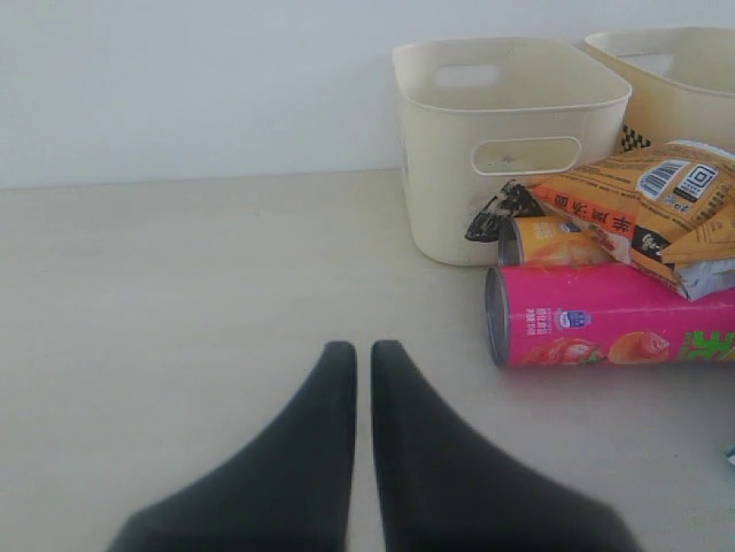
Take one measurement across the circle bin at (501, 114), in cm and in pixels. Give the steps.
True span ≈ 16.2 cm
Edge pixels: (404, 158), (615, 139)
Span in the image = √((615 − 404)² + (158 − 139)²) = 212 px
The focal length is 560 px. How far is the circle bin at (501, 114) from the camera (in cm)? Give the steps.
Distance from the camera = focal length × true span / span in the image = 560 × 16.2 / 212 = 42.8 cm
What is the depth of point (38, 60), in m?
0.599
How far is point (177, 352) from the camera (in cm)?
41.1
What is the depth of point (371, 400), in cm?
10.8
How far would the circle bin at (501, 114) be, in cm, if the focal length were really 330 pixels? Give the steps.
Distance from the camera = focal length × true span / span in the image = 330 × 16.2 / 212 = 25.2 cm
